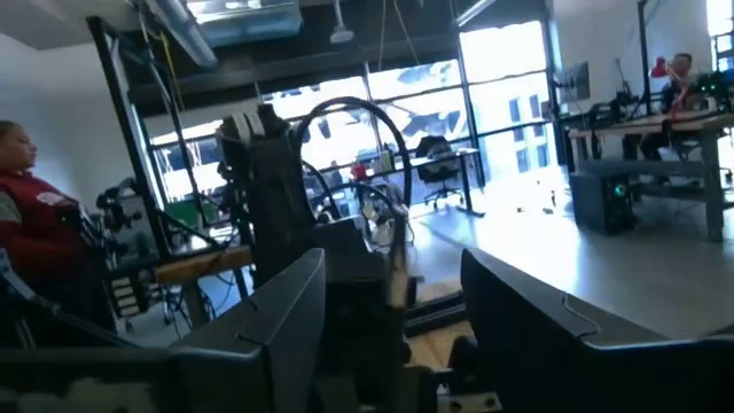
Could you estimate how far the point at (610, 39) is from the camera? No need to be exact. Use a full sentence.
Along the camera's viewing axis, the point at (610, 39) is 12 feet out.

Please tell me the depth of the point at (513, 104) as seen from the camera. No need to be exact. Use a full sentence.
The point at (513, 104) is at a depth of 15 feet.

What's the camera's distance to the point at (283, 62)? No need to be exact. Use a full sentence.
The point at (283, 62) sits 14 feet from the camera.

Q: distance between the point at (513, 104) and the point at (296, 83)? No need to be exact. Use a full sentence.
The actual distance between the point at (513, 104) and the point at (296, 83) is close to 9 feet.

The point at (296, 83) is how far from the camera? No need to be exact. Use a full sentence.
Relative to the camera, the point at (296, 83) sits at a depth of 14 feet.

